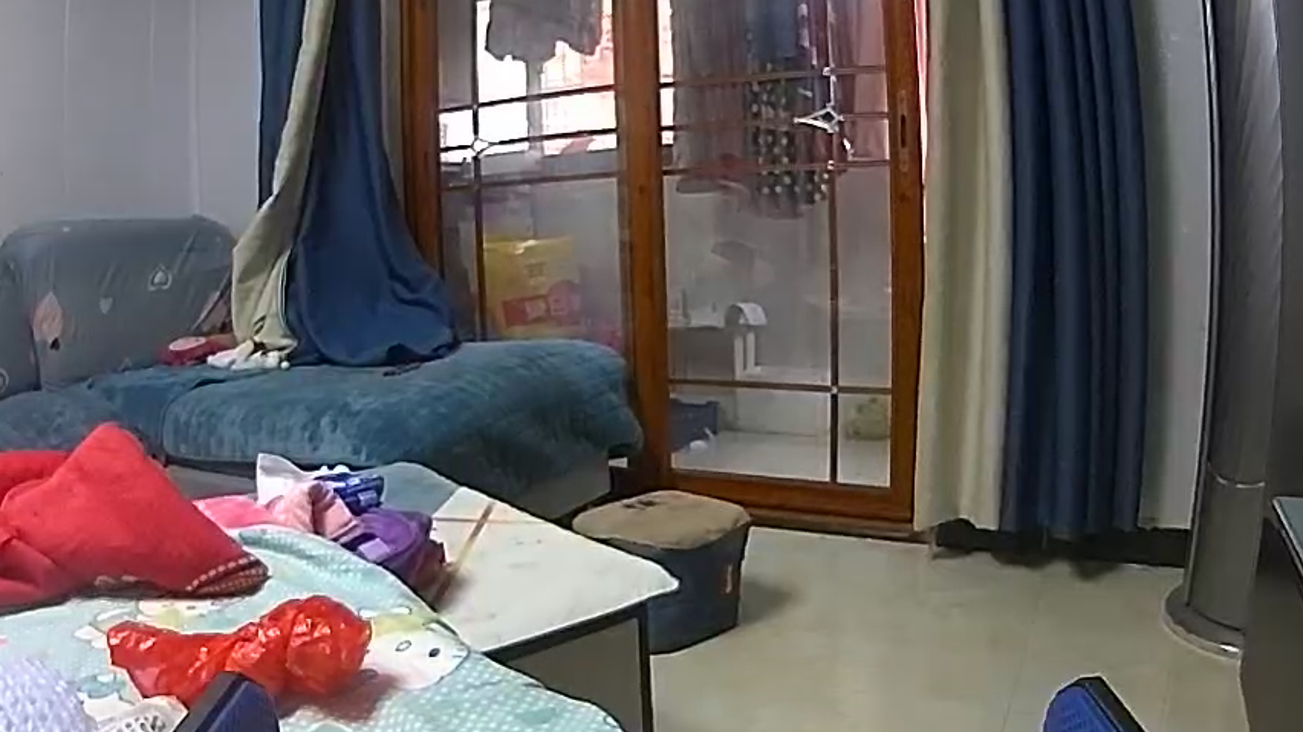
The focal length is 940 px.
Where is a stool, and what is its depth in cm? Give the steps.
Location: (682, 531)
Edges: (644, 495), (728, 629)
Size in pixels = √((728 - 644)² + (629 - 495)²) = 158 px
Physical size ≈ 31.6 cm
Depth = focal length · physical size / size in pixels = 940 · 31.6 / 158 = 188.0 cm
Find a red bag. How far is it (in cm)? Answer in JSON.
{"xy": [300, 648], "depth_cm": 44.5}
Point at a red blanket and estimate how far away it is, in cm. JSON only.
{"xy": [97, 517], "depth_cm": 60.1}
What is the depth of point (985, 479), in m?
2.047
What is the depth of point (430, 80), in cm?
287.7
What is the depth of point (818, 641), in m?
1.798
